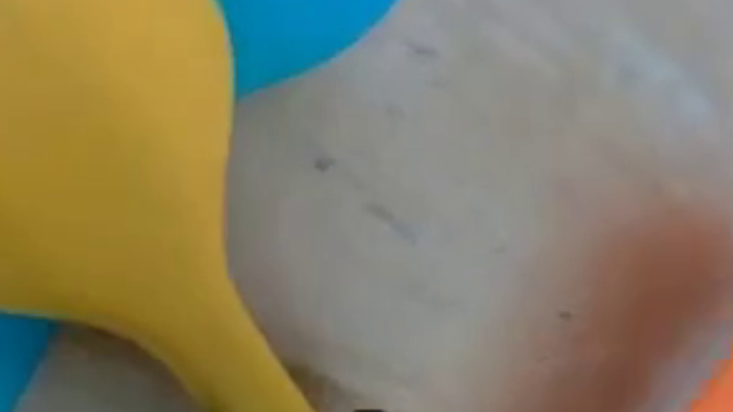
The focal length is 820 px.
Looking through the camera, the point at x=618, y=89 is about 10.3 centimeters away.
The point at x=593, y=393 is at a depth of 12.0 centimeters.
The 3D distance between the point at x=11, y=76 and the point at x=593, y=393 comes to 9.0 centimeters.
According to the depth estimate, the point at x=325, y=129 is 8.5 centimeters from the camera.
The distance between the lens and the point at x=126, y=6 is 7.2 centimeters.
